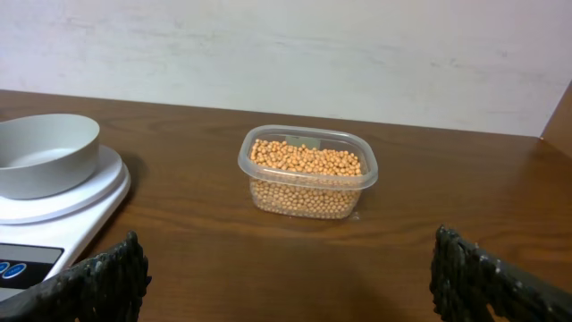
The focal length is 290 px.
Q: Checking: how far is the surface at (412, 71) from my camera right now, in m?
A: Roughly 0.569 m
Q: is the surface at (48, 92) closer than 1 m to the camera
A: Yes
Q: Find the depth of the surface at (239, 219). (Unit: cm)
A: Roughly 33.9 cm
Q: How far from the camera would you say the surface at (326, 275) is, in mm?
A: Roughly 283 mm
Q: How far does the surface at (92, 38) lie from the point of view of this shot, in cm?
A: Roughly 54.3 cm
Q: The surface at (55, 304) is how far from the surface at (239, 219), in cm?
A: Roughly 27.8 cm
